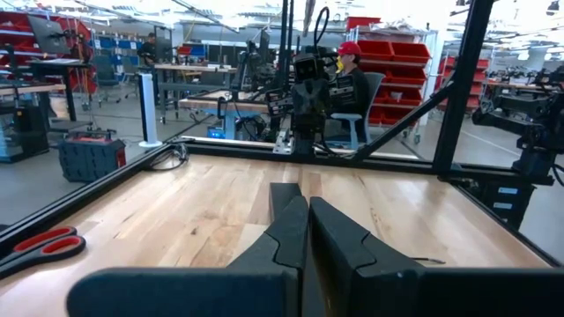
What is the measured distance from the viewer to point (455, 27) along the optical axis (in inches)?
145.36

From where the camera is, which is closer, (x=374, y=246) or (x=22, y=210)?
(x=374, y=246)

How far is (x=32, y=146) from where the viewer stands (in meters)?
3.188

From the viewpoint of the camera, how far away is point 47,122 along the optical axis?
3475mm

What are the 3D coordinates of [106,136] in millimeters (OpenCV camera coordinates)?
(-1778, -247, 2835)

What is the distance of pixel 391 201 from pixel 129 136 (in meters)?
3.254

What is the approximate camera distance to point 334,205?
1.778 ft

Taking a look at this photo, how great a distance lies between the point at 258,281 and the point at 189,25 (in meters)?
4.580

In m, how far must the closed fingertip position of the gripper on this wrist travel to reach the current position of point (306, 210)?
0.019

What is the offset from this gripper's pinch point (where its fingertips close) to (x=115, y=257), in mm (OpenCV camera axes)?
(-230, 106, 259)

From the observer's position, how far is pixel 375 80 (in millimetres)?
2112

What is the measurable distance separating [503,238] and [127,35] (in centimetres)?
510.8

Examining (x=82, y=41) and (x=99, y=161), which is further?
(x=82, y=41)

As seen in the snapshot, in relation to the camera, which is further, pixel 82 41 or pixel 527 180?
pixel 82 41

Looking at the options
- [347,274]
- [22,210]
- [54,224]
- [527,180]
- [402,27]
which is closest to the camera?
[347,274]

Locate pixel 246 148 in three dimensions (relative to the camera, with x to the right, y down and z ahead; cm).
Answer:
(-10.9, -3.8, 83.0)

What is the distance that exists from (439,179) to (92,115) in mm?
4463

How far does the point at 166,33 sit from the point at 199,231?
4383 millimetres

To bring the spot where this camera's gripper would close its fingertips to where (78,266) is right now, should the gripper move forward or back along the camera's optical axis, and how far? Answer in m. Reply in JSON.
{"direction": "forward", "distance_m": 0.240}

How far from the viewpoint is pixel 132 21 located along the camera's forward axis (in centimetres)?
420.9

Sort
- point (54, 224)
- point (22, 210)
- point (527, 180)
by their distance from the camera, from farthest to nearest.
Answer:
point (22, 210) → point (527, 180) → point (54, 224)

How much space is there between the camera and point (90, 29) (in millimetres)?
3974

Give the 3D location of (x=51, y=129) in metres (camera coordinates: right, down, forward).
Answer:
(-2.853, -0.400, 3.466)

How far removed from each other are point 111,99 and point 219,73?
2400 mm

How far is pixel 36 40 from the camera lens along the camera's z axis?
11.381 feet

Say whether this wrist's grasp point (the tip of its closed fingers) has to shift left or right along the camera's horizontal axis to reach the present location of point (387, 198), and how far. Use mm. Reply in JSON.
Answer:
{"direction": "right", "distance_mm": 200}

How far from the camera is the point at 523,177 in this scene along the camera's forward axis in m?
0.725
